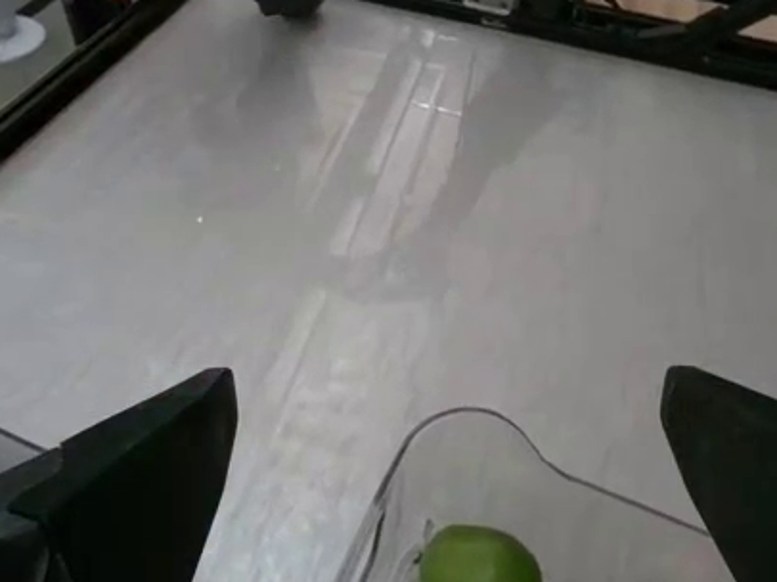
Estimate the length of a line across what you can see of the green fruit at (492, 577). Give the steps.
Physical span ≈ 5.2 cm
Edge pixels: (420, 577), (540, 577)
Span in pixels = 540 − 420 = 120 px
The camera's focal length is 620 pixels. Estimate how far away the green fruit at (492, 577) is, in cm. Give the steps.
Depth = focal length × physical span / span in pixels = 620 × 5.2 / 120 = 26.9 cm
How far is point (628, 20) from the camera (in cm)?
65.8
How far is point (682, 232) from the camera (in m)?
0.478
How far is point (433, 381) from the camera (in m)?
0.373
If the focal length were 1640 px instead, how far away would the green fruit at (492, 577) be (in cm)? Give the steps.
Depth = focal length × physical span / span in pixels = 1640 × 5.2 / 120 = 71.1 cm
